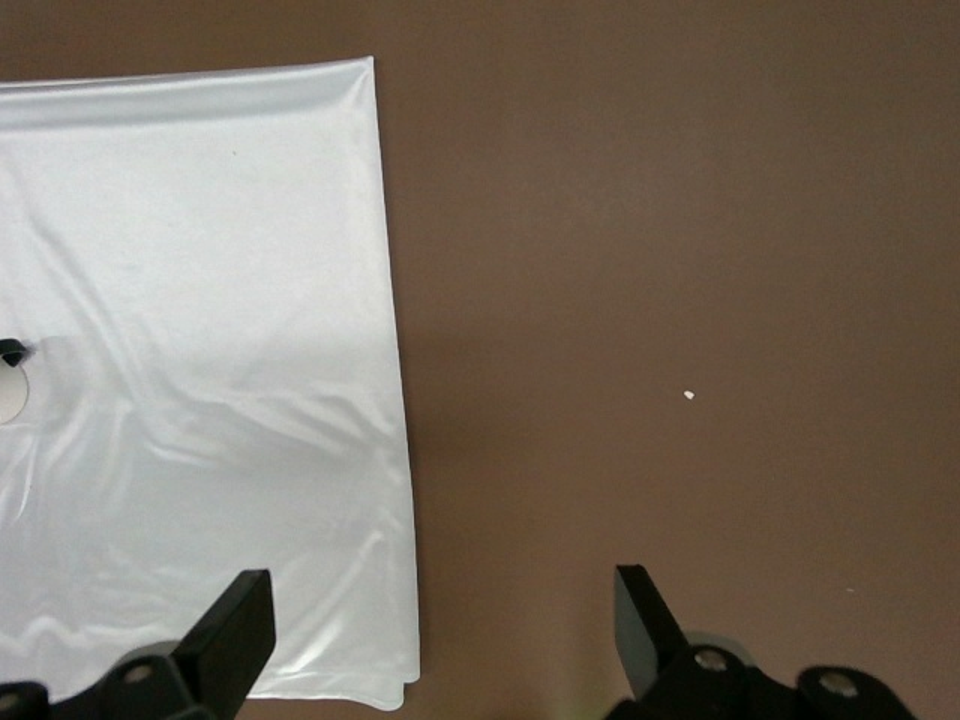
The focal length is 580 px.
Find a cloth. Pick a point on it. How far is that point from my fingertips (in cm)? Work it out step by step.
Where the fingertips would meet: pixel (445, 573), depth ≈ 16.4 cm
Cloth: pixel (195, 300), depth ≈ 60.9 cm
Ahead = object depth − fingertip depth = 60.9 − 16.4 = 44.5 cm
Right of the fingertips ≈ -29.3 cm
Down from the fingertips ≈ -12.5 cm
Straight-line distance = √(ahead² + right² + down²) = √(44.5² + (-29.3)² + (-12.5)²) = 54.7 cm
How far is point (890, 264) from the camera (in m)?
0.576
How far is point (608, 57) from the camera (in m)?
0.552
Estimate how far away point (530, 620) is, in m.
0.662
